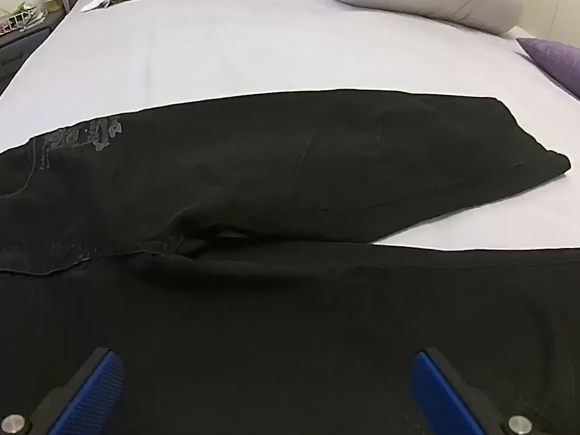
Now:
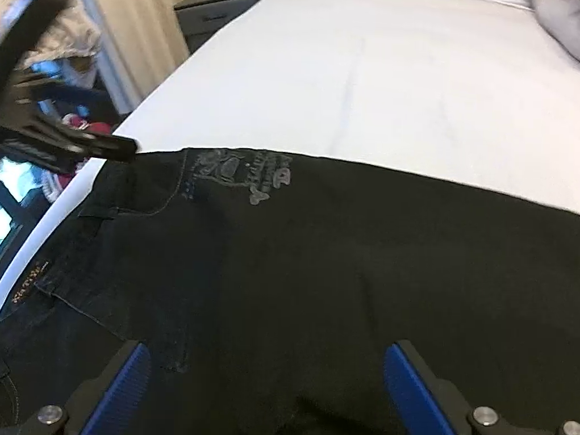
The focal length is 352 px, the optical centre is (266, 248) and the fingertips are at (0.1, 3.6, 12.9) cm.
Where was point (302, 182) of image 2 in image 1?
[131, 127]
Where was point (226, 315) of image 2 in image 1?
[105, 221]
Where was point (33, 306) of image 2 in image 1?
out of view
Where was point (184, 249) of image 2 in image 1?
[55, 197]
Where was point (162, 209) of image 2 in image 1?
[26, 184]
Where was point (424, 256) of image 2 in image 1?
[239, 140]
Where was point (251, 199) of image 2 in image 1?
[96, 148]
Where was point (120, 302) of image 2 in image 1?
[17, 254]
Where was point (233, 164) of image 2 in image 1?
[74, 134]
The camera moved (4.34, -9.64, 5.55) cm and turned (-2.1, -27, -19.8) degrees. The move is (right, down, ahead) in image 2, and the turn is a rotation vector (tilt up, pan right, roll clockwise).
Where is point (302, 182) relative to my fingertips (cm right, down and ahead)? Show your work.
In image 1: (131, 127)
Lens distortion: too large to triangulate
Depth ≈ 29.1 cm
Right of the camera = (x − centre x) × depth ÷ focal length = (302 − 266) × 29.1 ÷ 352 = 3.0 cm
Down from the camera = (y − centre y) × depth ÷ focal length = (182 − 248) × 29.1 ÷ 352 = -5.5 cm
From the fingertips = (right, down, depth) − fingertips = (3.0, -5.5, 29.1) − (0.1, 3.6, 12.9) = (2.9, -9.1, 16.2) cm
Would closing now pinch that exact spot? no
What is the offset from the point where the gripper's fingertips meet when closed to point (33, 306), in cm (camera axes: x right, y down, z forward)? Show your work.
In image 1: out of view, so can't triangulate
Depth ≈ 26.2 cm
Right of the camera ≈ -20.9 cm
Down from the camera ≈ 5.2 cm
From the fingertips = (right, down, depth) − fingertips = (-20.9, 5.2, 26.2) − (0.1, 3.6, 12.9) = (-21.0, 1.6, 13.3) cm
Would closing now pinch that exact spot? no
